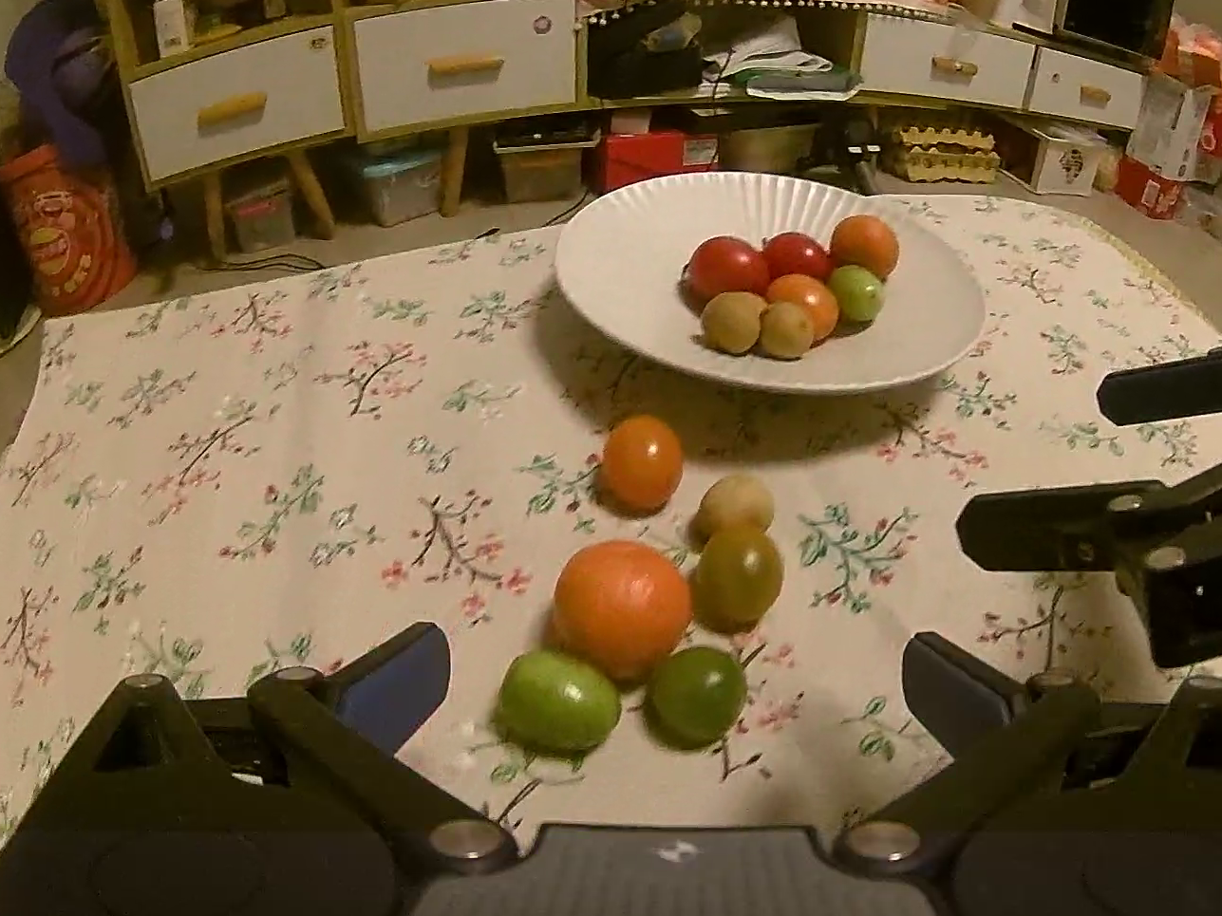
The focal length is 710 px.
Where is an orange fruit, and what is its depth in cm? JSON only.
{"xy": [621, 599], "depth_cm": 19.6}
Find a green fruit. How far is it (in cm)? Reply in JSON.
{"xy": [557, 706], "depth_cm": 18.3}
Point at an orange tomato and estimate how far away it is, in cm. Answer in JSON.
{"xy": [642, 453], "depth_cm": 25.2}
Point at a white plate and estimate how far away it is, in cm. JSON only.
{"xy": [621, 256], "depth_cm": 34.3}
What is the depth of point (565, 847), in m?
0.06
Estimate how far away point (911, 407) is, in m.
0.31
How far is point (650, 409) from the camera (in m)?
0.30
